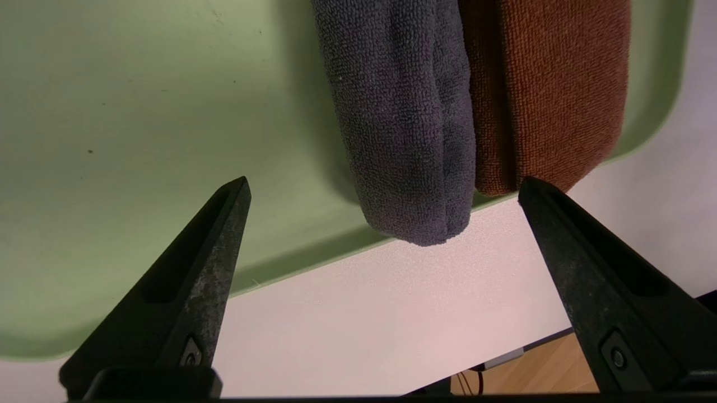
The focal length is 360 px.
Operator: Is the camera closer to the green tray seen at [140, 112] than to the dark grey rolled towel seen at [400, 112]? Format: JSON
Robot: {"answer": false}
